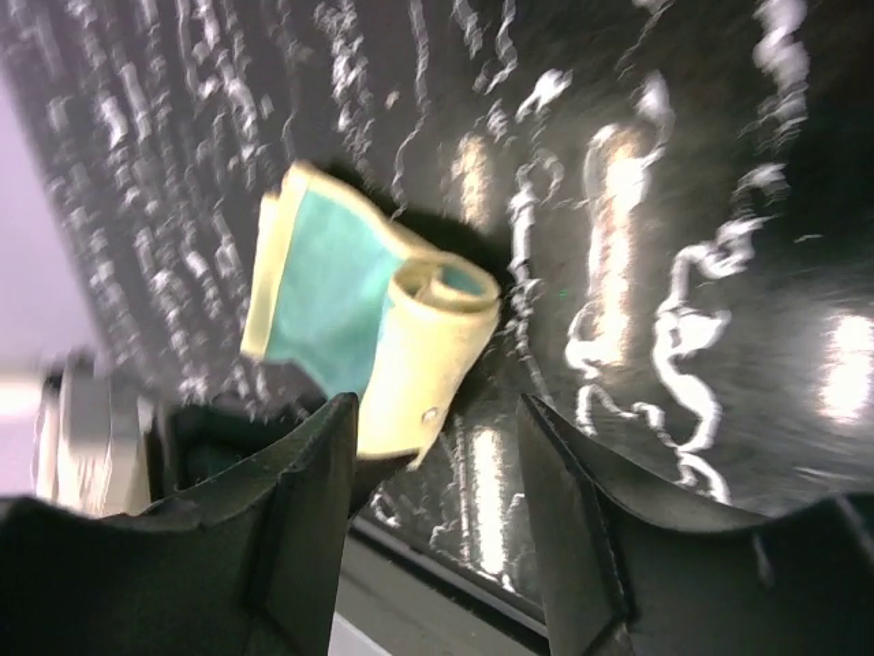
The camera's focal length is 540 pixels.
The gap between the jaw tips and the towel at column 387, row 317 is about 92 millimeters.
